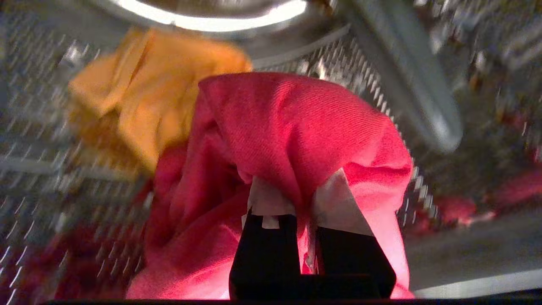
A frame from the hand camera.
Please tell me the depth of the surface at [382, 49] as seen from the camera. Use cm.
33 centimeters
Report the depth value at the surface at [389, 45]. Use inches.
12 inches
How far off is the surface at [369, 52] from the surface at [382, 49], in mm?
20 millimeters
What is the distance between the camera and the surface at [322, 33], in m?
0.40 meters
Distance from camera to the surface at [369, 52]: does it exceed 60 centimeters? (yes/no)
no
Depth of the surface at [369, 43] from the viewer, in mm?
341 millimeters
